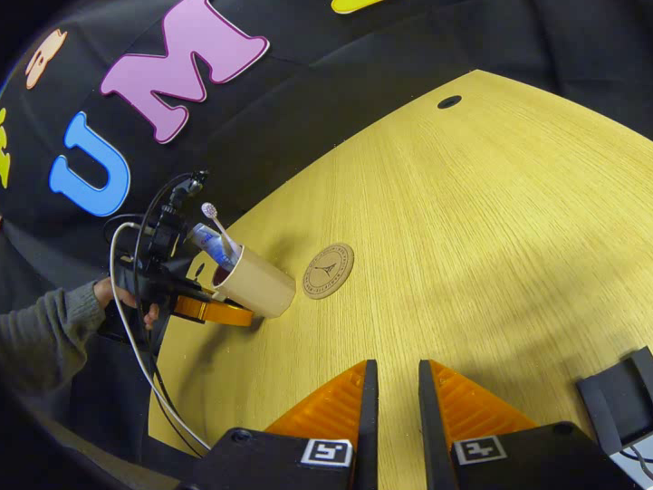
Which is the more faraway one, point (442, 346) or point (433, 126)? Answer: point (433, 126)
closest to cam between point (543, 397) and point (591, 403)? Answer: point (591, 403)
Which one is more in the foreground, point (302, 259) or point (472, 425)? Answer: point (472, 425)
Where along the depth axis is point (619, 196), counting from the camera? Use centimeters. Answer: 14.3
In the actual world, point (591, 403) is how far from point (302, 259)? Use centimeters. Answer: 41.6
I want to know how far point (543, 397) is from point (472, 425). Use centimeters. Answer: 9.8
Please compute the straight-line distance between point (433, 126) and point (442, 346). Use centimeters. Answer: 41.9
